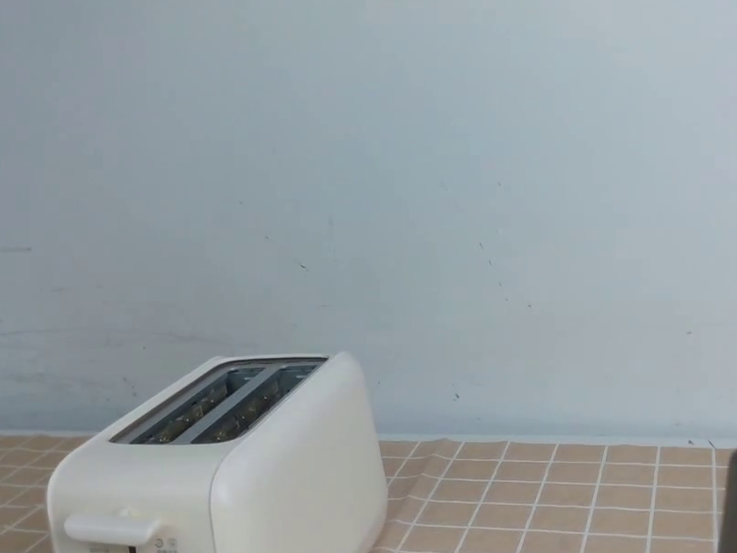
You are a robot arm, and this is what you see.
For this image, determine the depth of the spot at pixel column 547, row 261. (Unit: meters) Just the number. 0.752
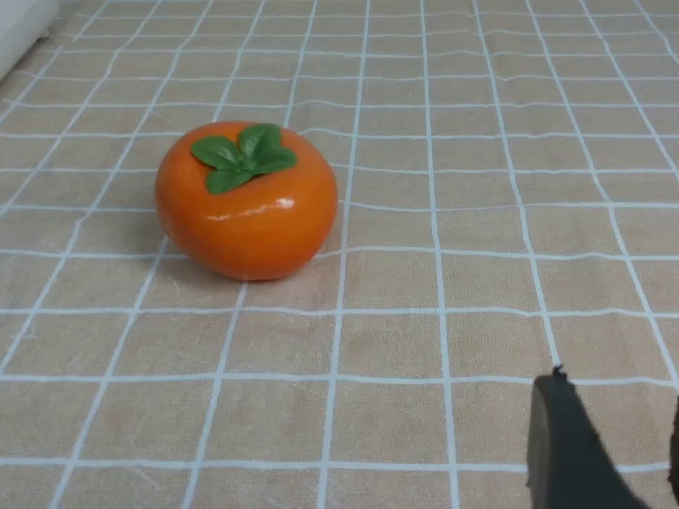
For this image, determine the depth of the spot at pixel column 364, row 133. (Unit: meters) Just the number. 0.424
